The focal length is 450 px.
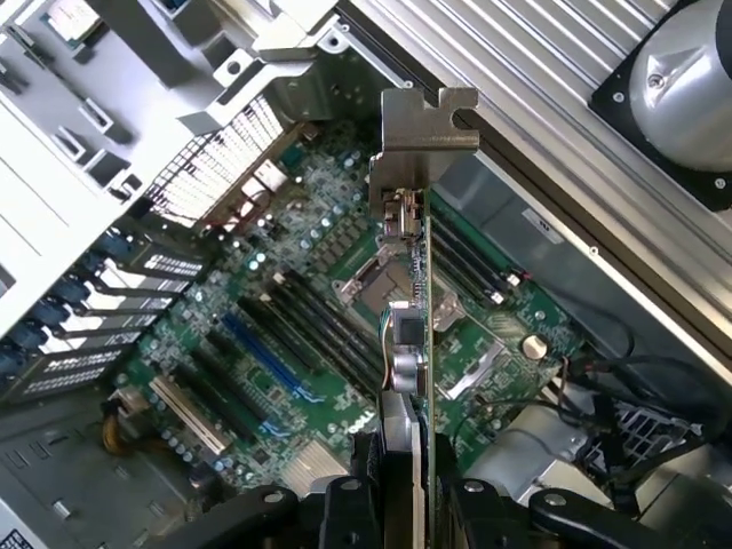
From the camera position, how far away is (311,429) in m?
0.391

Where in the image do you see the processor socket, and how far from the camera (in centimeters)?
(372, 276), 39.5 centimeters

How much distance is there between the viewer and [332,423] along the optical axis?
39.0 cm

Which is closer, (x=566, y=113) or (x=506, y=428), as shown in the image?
(x=506, y=428)

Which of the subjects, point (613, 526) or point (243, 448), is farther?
point (243, 448)

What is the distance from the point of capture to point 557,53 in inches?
16.84

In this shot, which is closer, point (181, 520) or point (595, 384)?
point (181, 520)

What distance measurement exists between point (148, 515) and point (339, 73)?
0.341m

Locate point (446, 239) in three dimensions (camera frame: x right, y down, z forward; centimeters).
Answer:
(7.1, -3.5, 39.5)

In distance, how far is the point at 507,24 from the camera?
16.98 inches

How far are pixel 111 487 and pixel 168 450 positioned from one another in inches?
3.03

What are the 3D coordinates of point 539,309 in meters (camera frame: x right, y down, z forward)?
(0.151, 0.026, 0.390)

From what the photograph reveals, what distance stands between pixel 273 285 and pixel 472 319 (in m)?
0.175

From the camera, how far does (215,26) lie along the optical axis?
436 mm

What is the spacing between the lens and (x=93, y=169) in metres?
0.395

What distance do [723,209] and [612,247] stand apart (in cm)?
25.3

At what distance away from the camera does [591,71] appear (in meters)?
0.425

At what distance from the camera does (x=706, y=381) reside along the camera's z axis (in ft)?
0.845
